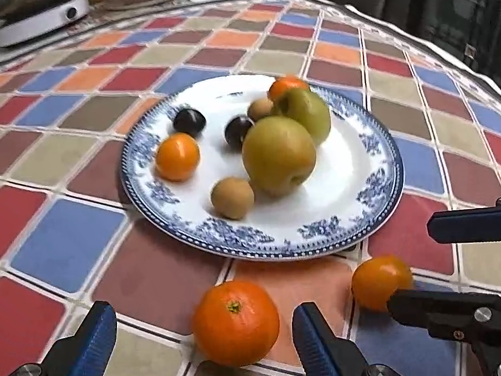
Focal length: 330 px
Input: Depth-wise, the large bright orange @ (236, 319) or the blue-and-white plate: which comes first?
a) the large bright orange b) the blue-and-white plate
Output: a)
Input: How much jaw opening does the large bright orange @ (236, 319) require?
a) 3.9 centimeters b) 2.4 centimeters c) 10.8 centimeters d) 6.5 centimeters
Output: a)
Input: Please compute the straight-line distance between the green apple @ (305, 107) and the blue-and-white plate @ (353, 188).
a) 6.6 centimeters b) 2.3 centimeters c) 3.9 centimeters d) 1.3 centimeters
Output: a)
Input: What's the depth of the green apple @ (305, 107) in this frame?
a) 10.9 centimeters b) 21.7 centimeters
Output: b)
